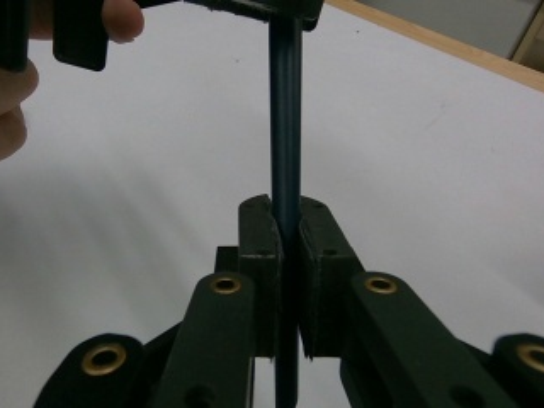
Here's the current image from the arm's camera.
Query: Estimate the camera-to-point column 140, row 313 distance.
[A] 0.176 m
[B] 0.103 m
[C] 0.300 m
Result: A
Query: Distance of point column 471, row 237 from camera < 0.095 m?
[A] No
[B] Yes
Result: A
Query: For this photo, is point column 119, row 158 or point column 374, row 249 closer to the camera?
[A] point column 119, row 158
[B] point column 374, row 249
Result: B
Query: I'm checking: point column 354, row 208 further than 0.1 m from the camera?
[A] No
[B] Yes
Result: B
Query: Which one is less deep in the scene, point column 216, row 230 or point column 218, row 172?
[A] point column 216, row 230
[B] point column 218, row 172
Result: A
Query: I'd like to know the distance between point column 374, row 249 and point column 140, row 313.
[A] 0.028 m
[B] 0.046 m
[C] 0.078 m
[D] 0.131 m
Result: D
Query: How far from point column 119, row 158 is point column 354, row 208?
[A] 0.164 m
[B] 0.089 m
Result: A
